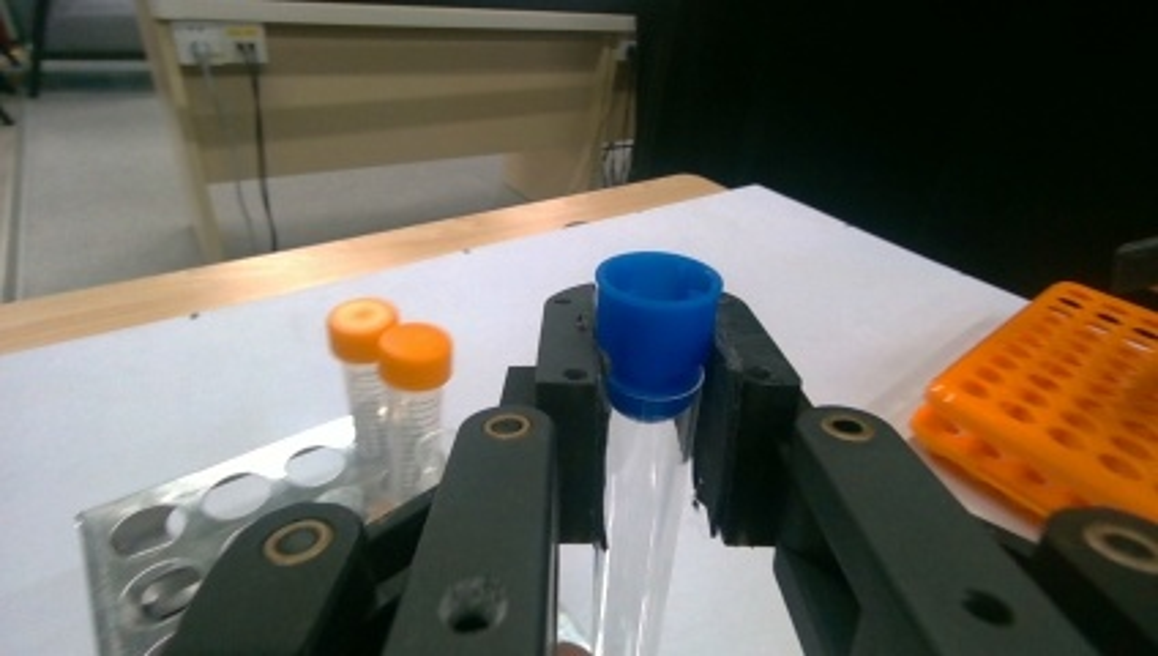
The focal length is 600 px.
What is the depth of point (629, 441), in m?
0.093
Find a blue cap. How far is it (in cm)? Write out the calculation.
Position in the image: (654, 282)
Opposite edges: (659, 252), (659, 419)
Apparent span = 419 - 252 = 167 px
True span ≈ 2.7 cm
Depth = focal length * true span / apparent span = 600 * 2.7 / 167 = 9.7 cm
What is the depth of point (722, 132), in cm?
152.5
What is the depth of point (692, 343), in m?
0.087
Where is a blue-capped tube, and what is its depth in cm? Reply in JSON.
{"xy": [645, 485], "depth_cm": 9.7}
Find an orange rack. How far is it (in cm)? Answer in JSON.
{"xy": [1036, 416], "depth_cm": 30.5}
